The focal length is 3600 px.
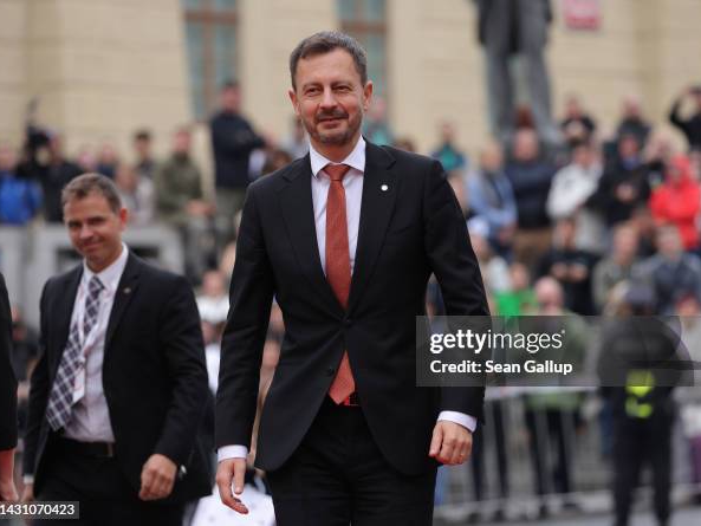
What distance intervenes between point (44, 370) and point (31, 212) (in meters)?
18.0

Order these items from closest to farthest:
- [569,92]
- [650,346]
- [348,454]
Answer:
[348,454] < [650,346] < [569,92]

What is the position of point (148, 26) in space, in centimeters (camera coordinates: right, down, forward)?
(-260, -304, 4628)

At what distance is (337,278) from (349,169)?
0.41m

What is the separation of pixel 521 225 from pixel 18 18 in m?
12.0

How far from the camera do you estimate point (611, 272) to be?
32031 millimetres

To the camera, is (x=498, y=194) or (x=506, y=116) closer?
(x=498, y=194)

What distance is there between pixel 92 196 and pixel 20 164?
1845cm

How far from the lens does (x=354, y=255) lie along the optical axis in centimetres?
1127

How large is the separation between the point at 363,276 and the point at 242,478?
2.39ft

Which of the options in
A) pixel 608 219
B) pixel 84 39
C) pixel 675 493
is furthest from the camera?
pixel 84 39

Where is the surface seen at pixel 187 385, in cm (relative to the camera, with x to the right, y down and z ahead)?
(-65, 49, 1443)

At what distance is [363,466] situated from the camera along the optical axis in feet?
36.2

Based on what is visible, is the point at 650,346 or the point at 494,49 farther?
the point at 494,49

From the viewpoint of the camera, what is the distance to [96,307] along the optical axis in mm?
14578

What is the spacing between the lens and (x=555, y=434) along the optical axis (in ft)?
92.0

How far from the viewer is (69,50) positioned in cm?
4463

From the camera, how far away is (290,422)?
1120 cm

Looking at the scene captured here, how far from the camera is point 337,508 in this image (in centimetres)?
1104

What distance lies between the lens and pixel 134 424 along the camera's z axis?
14.3 metres

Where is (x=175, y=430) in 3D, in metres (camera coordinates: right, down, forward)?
(-0.69, 0.66, 14.22)

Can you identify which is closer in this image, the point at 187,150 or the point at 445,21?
the point at 187,150

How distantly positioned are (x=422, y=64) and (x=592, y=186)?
58.6 feet
